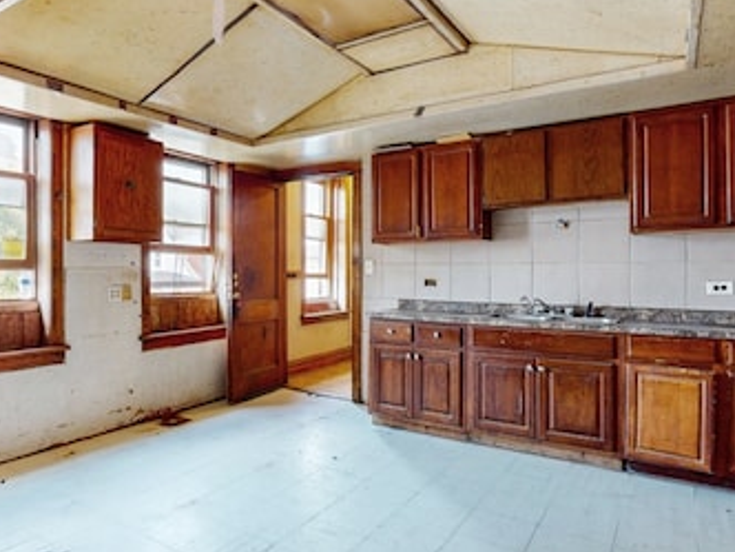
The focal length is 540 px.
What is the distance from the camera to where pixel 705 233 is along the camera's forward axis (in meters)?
3.64

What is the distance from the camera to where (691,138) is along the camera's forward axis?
3.42 meters

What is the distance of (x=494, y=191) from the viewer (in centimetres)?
392

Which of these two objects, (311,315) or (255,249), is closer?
(255,249)

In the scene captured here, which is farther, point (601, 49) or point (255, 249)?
point (255, 249)

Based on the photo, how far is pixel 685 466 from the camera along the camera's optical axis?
325 centimetres

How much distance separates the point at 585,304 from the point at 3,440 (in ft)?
12.6

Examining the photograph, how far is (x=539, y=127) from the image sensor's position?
151 inches

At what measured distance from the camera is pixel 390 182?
4.27m

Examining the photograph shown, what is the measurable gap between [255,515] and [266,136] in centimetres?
272

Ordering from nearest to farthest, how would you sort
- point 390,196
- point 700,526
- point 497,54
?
point 700,526, point 497,54, point 390,196

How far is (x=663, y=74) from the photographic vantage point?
9.68ft

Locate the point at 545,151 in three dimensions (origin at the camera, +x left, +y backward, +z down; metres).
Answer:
(-1.12, -3.79, -0.82)

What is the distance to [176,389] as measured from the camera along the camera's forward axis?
14.1 ft

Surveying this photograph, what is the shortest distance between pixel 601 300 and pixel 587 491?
1.31 meters

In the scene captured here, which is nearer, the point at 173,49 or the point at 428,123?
the point at 173,49

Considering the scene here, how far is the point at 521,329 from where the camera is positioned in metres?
3.63

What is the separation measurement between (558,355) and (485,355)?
1.43ft

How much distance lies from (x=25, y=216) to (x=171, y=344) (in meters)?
1.49

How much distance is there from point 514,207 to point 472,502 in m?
2.02

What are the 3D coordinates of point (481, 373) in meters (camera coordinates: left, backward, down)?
(-0.71, -3.77, 0.64)

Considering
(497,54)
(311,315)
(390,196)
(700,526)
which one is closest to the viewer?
(700,526)

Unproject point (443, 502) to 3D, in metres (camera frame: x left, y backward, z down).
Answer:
(-0.36, -2.87, 1.14)
